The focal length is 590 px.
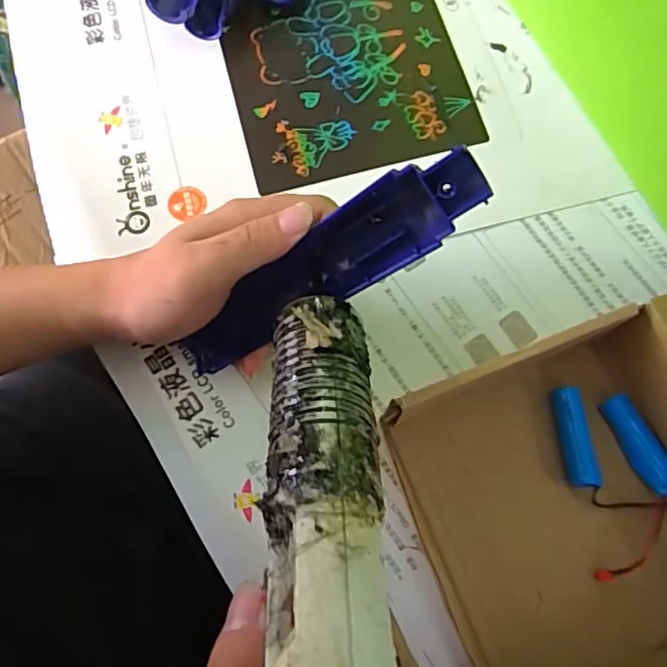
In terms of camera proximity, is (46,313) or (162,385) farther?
(162,385)

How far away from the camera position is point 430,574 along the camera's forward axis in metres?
0.303

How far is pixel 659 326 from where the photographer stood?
289 millimetres

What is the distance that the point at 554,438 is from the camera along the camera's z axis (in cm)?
32.2

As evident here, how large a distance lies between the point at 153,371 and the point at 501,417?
19.3 cm

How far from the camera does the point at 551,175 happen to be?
36.5 cm

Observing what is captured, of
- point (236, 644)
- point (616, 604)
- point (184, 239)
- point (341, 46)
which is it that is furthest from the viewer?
point (341, 46)

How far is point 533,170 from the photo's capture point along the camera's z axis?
36.5 cm

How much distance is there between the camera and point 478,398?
1.058 ft

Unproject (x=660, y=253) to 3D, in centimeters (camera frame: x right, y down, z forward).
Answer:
(19.5, -4.8, 35.3)

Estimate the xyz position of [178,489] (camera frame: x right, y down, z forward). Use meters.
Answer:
(-0.082, 0.082, 0.313)

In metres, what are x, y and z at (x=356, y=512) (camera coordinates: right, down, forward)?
(0.007, 0.054, 0.179)

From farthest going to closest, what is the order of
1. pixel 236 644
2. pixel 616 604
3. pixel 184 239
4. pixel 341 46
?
1. pixel 341 46
2. pixel 616 604
3. pixel 184 239
4. pixel 236 644

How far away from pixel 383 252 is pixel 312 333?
0.221 feet

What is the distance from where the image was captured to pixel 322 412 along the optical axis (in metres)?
0.204

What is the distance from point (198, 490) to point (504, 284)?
0.207 metres

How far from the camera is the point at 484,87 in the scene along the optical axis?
377mm

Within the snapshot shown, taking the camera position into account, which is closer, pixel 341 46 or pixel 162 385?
pixel 162 385

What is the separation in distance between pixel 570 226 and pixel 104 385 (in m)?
0.347

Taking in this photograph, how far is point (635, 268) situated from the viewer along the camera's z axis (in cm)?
35.1

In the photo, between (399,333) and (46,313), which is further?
(399,333)

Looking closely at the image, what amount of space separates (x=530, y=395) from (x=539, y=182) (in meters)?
0.134

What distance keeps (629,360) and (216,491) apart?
228 mm
